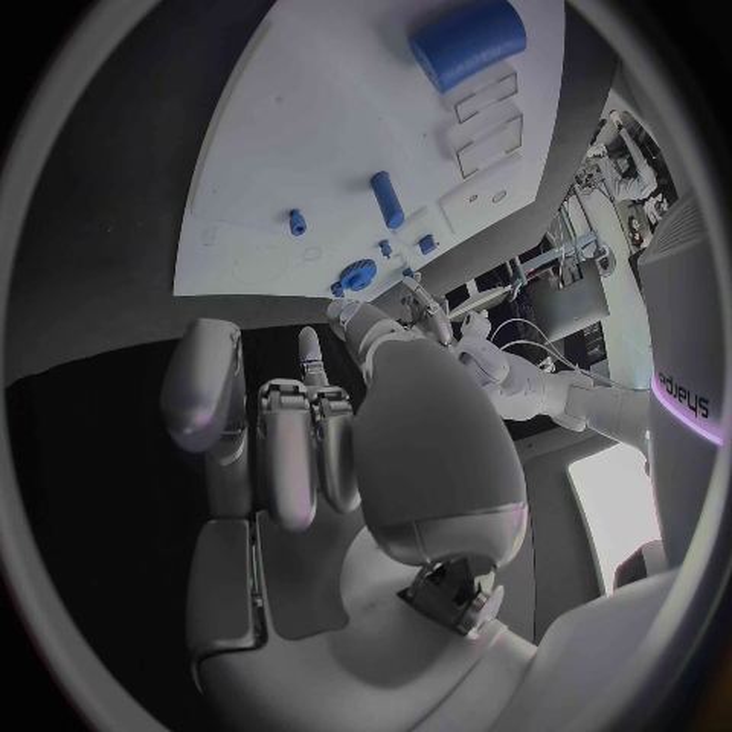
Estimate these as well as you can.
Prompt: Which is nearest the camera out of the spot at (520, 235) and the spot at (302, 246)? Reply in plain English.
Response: The spot at (302, 246) is nearer the lens.

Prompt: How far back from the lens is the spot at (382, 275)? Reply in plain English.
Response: Its depth is about 0.362 m.

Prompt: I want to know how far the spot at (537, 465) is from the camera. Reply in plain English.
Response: 1.638 m or so.

